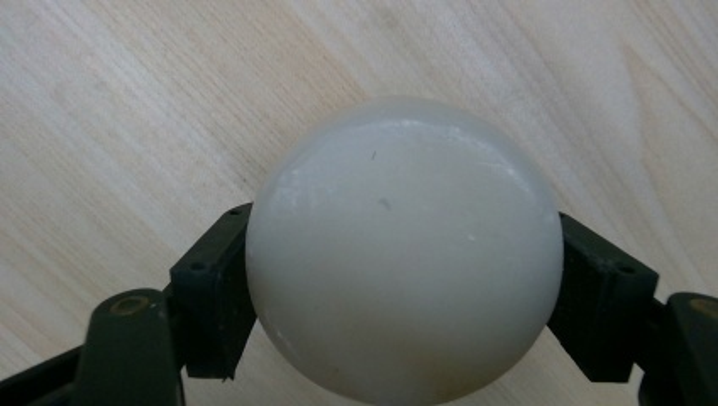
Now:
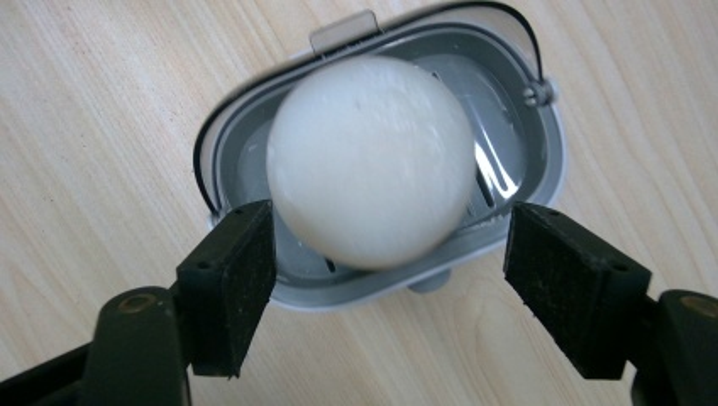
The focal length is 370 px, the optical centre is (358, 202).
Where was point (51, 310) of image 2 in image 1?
out of view
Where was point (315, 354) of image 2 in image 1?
[215, 25]
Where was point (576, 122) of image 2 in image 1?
out of view
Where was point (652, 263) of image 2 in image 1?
out of view
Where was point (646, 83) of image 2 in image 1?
out of view
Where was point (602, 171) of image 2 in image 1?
out of view
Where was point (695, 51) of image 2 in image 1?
out of view
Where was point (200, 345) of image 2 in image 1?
on the gripper
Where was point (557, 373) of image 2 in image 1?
out of view
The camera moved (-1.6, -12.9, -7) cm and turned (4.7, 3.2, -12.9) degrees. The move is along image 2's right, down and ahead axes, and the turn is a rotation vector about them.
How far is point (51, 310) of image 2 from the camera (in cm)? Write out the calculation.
Same point in image 1: out of view, so can't triangulate
Depth by eye ≈ 17.6 cm
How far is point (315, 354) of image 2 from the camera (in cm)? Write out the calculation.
Same point in image 1: (215, 25)
Lens distortion: small
Corrected for the turn = (215, 25) rotated by (-4.7, -3.2, 12.9) degrees = (236, 29)
Disparity in y = 29 - 354 = -325 px
Pixels from centre = 29 - 202 = -173 px
Depth = (focal length × move down - pixels from centre × move ahead) / disparity = (370 × (-12.9) - (-173) × (-7)) / (-325) = (-4773 - 1211) / (-325) = -5984 / (-325) = 18.4 cm
